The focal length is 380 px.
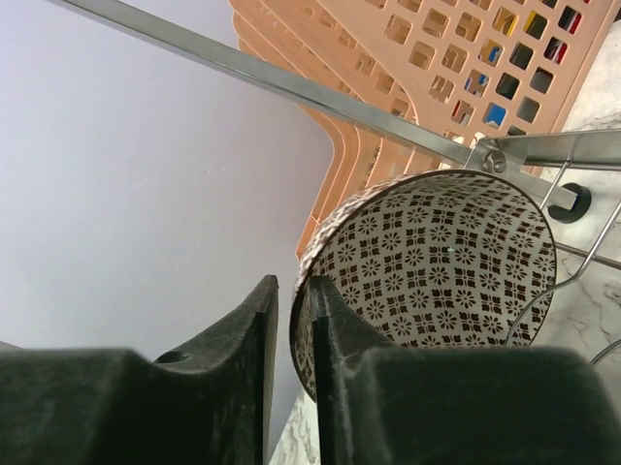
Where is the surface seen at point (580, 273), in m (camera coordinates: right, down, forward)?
(0.141, 0.021, 0.199)

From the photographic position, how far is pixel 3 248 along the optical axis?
0.554m

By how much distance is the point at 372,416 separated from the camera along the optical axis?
0.034 meters

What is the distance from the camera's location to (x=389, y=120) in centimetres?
19.5

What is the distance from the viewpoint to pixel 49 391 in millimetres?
32

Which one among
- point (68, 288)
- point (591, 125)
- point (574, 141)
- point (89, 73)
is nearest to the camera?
point (574, 141)

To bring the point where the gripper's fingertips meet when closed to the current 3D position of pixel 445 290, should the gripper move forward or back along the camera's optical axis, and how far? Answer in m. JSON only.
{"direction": "forward", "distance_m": 0.046}

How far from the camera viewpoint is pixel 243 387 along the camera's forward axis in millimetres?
62

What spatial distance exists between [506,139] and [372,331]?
145mm

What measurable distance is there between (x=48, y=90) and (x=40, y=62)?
3.7cm

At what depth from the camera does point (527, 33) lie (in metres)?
0.250

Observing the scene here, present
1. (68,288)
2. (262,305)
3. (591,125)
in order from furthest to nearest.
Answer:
(68,288), (591,125), (262,305)

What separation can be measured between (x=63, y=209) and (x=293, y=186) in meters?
0.341

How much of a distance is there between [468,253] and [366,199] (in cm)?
7.0

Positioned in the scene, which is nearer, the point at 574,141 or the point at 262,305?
the point at 262,305

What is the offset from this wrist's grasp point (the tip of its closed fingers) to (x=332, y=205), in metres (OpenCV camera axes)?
(0.033, -0.055, 0.348)

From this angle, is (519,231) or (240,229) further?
(240,229)

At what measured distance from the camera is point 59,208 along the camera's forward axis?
0.556m

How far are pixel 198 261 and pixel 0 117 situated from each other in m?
0.337

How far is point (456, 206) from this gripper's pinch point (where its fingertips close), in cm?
8.4

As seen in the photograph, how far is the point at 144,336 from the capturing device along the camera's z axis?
60.5 centimetres

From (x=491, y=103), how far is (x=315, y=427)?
1.379 ft

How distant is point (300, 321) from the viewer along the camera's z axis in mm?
148

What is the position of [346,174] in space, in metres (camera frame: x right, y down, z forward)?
(0.045, -0.077, 0.496)

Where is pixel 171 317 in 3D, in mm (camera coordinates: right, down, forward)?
(-224, 132, 605)

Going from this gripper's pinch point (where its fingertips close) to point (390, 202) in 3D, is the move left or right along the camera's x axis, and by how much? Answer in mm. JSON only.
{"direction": "right", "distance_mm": 42}

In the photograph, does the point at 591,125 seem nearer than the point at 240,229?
Yes
